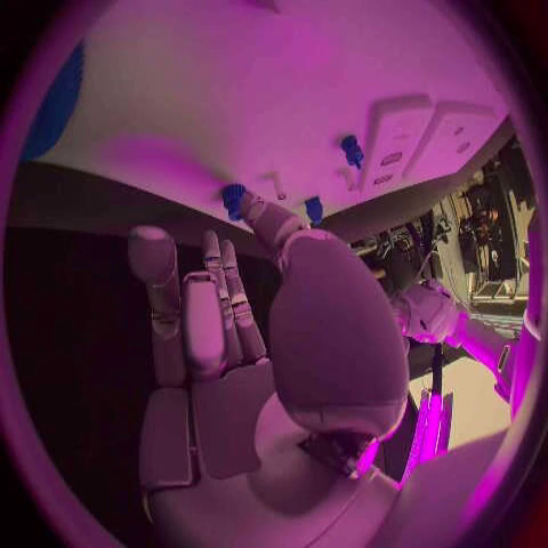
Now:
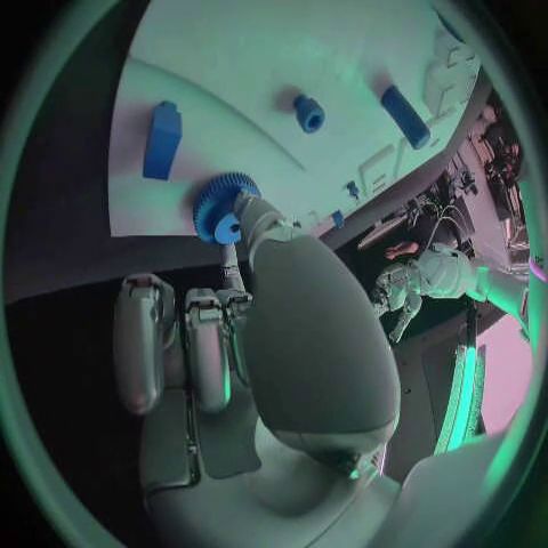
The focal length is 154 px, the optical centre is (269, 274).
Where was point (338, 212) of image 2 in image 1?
[315, 201]
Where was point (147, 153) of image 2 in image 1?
moved
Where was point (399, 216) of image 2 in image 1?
[368, 245]
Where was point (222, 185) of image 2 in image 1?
moved
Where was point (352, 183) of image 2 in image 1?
[353, 139]
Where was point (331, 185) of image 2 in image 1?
[317, 116]
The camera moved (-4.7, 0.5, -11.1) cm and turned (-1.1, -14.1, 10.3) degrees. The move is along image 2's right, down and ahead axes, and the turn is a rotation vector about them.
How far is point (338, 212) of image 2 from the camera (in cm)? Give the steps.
In image 1: (315, 201)
Lens distortion: too large to triangulate
Estimated depth ≈ 26.7 cm
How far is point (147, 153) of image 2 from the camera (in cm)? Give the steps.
In image 1: it moved, so can't triangulate
Estimated depth ≈ 4.3 cm
